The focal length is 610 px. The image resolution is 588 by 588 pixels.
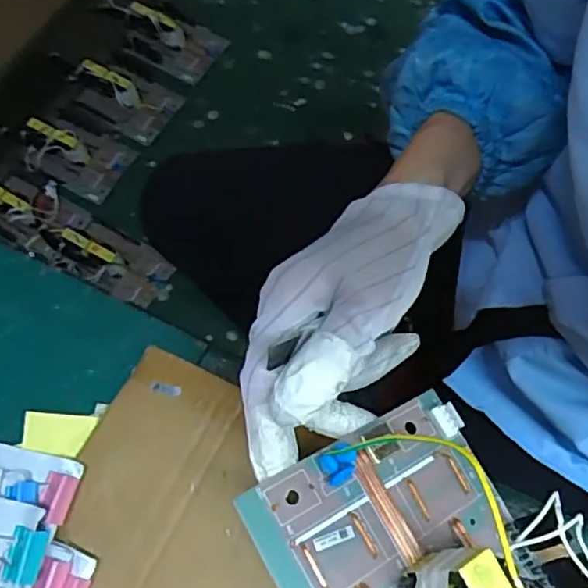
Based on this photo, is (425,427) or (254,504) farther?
(425,427)

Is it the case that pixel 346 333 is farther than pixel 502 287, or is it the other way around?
pixel 502 287

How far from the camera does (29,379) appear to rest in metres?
0.384

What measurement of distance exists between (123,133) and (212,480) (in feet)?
2.819

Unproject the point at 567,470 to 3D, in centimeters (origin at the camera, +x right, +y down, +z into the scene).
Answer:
(19.5, 12.6, 40.9)

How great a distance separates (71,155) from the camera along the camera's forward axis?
3.400 ft

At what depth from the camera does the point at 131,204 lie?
40.02 inches

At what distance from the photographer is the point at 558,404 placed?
0.392 meters

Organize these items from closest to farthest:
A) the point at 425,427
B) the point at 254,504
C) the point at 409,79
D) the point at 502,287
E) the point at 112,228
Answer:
the point at 254,504 < the point at 425,427 < the point at 409,79 < the point at 502,287 < the point at 112,228

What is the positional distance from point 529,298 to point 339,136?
726 millimetres

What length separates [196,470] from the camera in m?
0.336

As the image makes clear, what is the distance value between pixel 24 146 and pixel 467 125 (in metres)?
0.940

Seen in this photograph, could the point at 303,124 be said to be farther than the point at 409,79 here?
Yes

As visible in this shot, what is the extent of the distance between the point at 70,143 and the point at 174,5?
331mm

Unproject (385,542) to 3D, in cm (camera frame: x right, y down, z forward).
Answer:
(3.9, 10.7, 25.2)

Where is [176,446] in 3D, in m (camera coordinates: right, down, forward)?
(-0.066, 0.087, 0.344)

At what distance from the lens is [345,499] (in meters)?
0.257

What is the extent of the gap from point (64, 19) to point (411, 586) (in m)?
1.139

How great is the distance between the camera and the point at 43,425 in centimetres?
35.3

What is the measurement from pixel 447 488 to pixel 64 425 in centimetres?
21.8

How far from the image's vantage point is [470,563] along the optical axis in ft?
0.676

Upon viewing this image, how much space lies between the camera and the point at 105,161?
3.472ft

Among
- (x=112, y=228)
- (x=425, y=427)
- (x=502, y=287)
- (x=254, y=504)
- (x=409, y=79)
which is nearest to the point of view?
(x=254, y=504)
